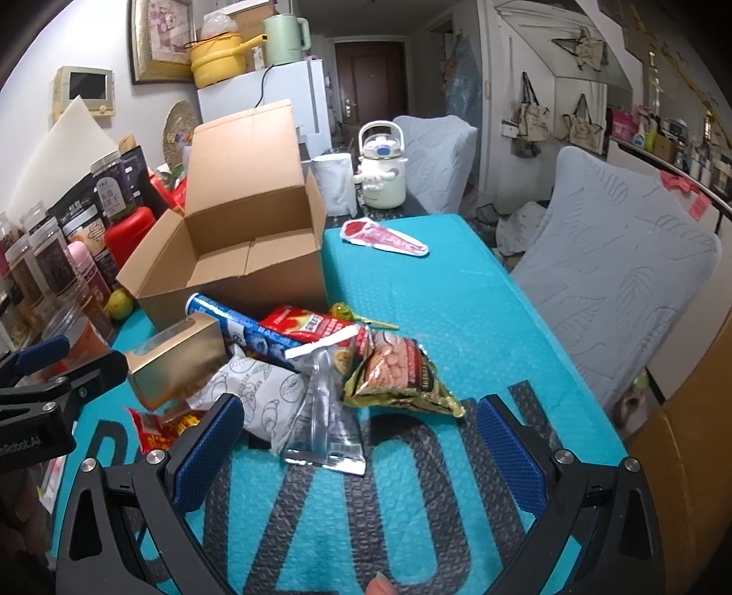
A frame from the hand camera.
Which is the far one, point column 213, row 259 or point column 344, row 90?
point column 344, row 90
At which pixel can you see the peanut bag, and how far away, in centimetres?
column 397, row 371, 20.7cm
